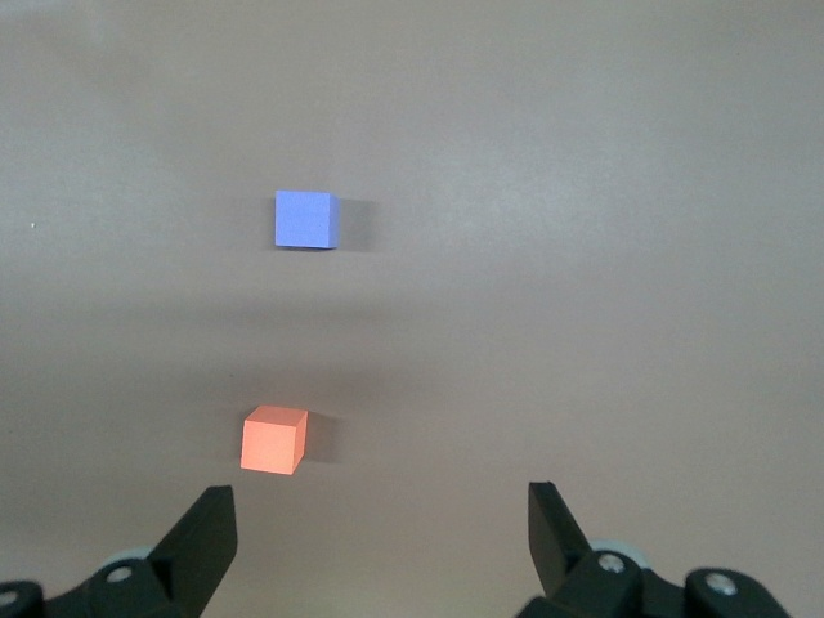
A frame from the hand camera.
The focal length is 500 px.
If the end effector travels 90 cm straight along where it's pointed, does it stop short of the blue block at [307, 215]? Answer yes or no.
No.
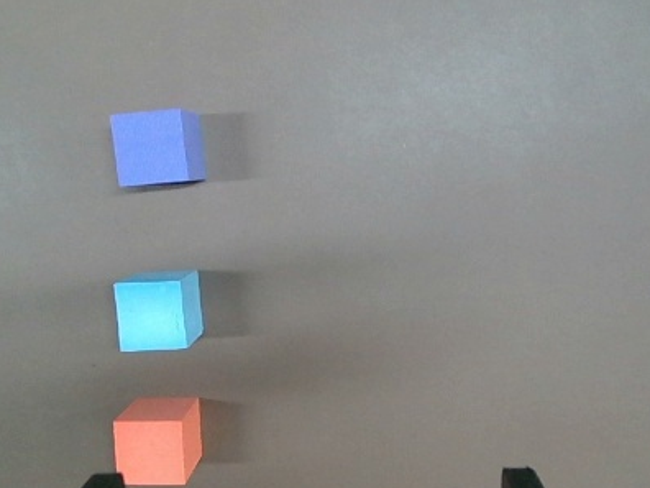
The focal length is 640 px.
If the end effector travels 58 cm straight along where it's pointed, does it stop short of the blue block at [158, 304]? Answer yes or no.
No.
